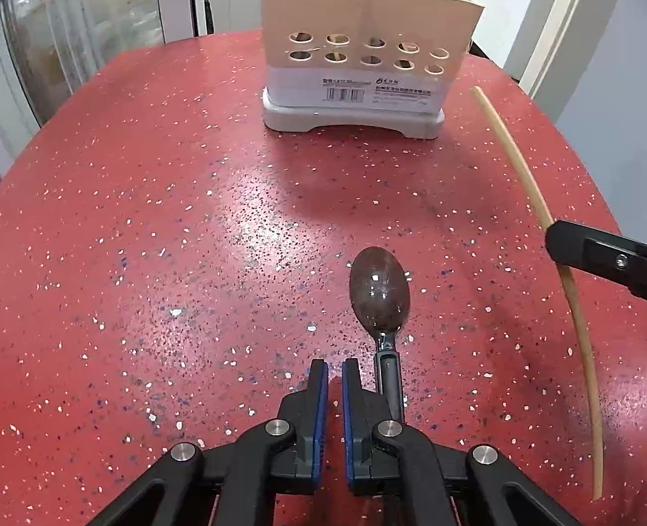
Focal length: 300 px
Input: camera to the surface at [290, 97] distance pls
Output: 0.208 m
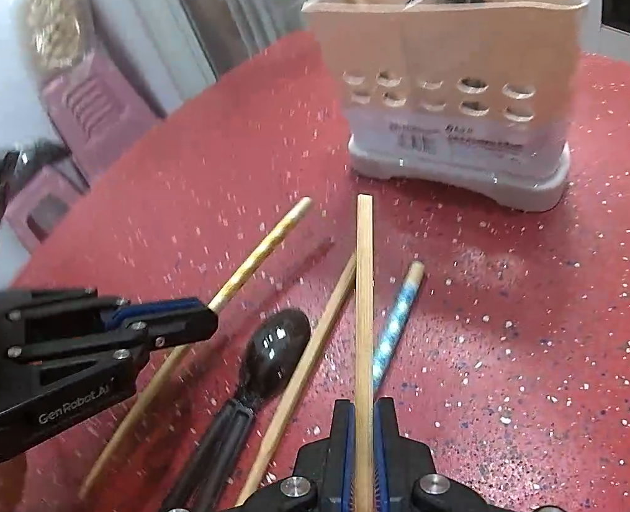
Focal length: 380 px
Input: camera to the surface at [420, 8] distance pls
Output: 0.153 m
